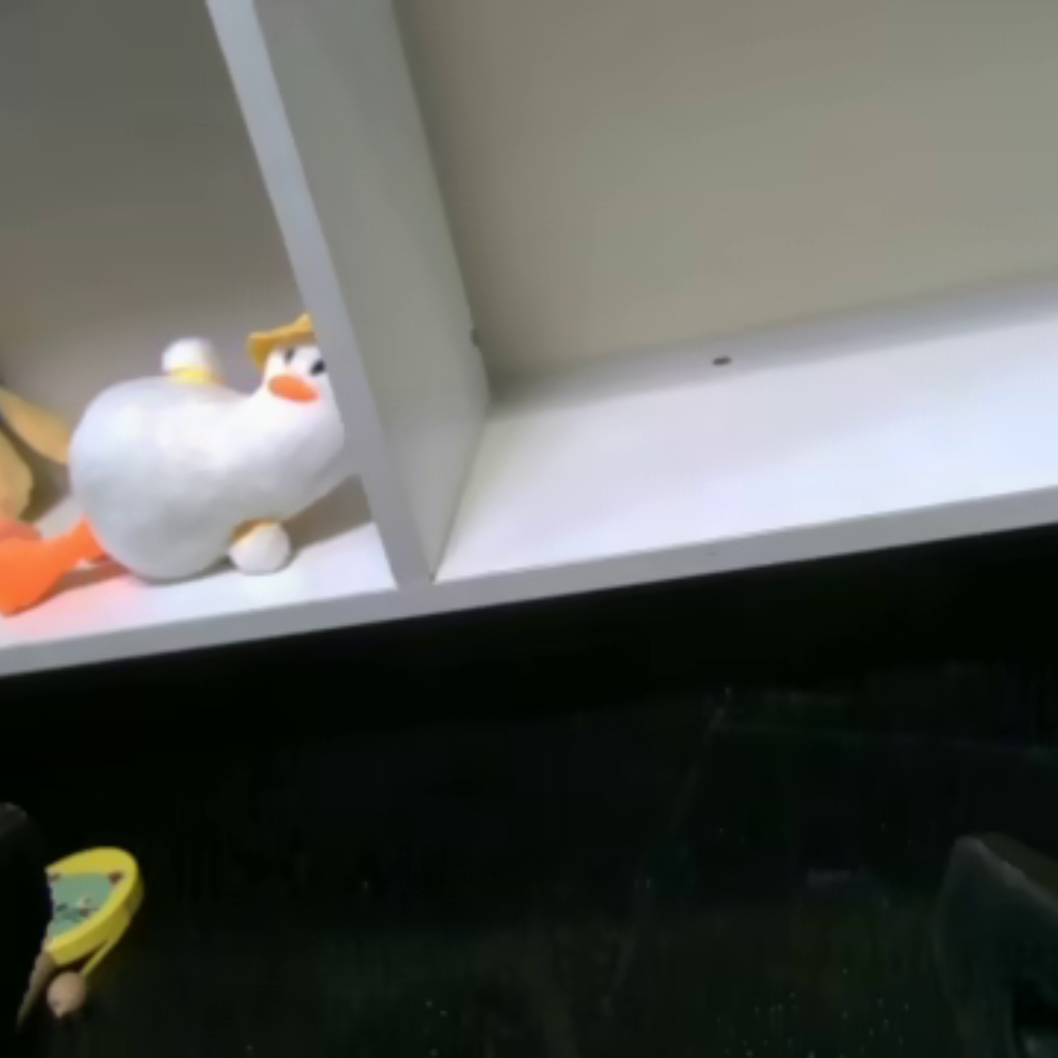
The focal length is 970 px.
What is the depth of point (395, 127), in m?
0.375
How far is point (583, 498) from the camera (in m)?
0.352
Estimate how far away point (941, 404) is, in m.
0.351
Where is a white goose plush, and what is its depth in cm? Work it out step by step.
Position in the image: (204, 459)
Edges: (134, 379), (173, 578)
Size in pixels = √((173 − 134)² + (578 − 379)²) = 203 px
Real size ≈ 7.5 cm
Depth = focal length × real size / size in pixels = 970 × 7.5 / 203 = 35.8 cm
